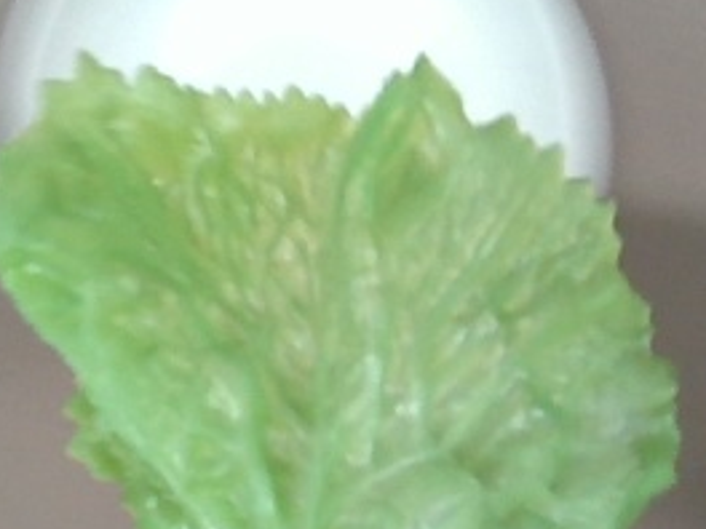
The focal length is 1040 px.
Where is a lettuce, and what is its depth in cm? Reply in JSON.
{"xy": [373, 396], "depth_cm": 13.1}
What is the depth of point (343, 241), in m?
0.137
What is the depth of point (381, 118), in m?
0.147
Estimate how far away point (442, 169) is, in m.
0.143
